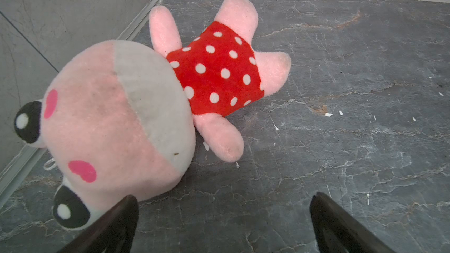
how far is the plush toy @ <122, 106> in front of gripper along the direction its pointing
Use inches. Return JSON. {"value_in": 1.1}
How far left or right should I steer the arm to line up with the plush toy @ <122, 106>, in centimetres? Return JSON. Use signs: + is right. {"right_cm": -5.8}
